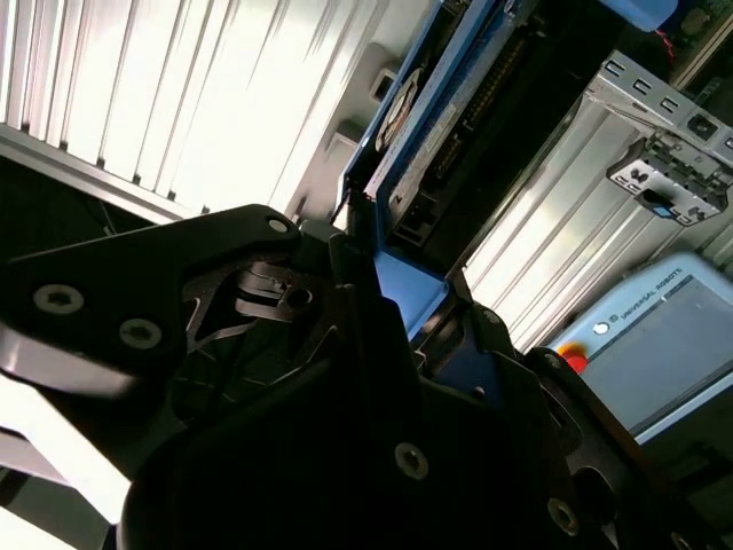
estimated 3D distance, point column 309, row 125 to point column 486, row 347: 39.3 cm
which farther point column 241, row 252 or point column 166, row 431: point column 241, row 252
farther of point column 486, row 347 and point column 309, row 125: point column 309, row 125
point column 166, row 431 distance from point column 28, row 105: 53.4 cm
point column 28, row 105 distance from lens: 45.4 cm
point column 94, row 395 depth (from camera): 6.4 cm
measured depth of point column 23, row 356: 6.2 cm
